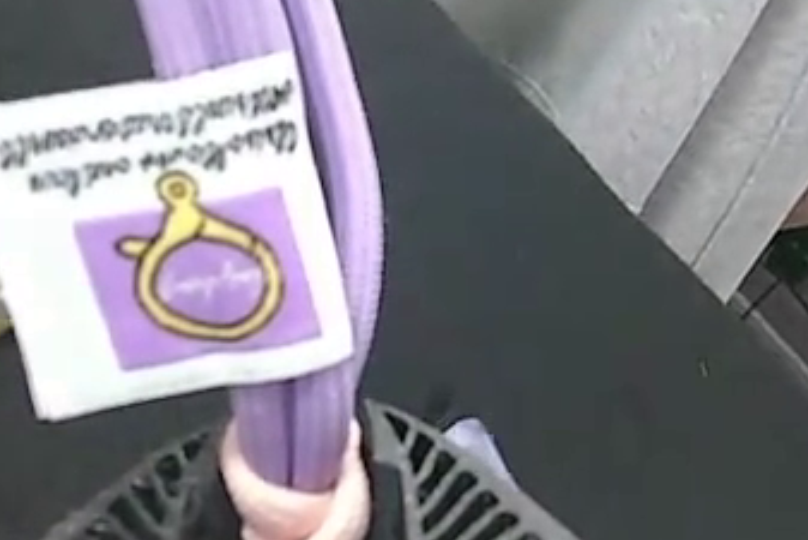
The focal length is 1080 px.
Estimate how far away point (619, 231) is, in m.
0.484
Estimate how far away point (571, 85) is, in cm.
72.6
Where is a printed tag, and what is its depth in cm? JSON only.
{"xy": [152, 214], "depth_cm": 9.9}
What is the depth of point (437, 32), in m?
0.519
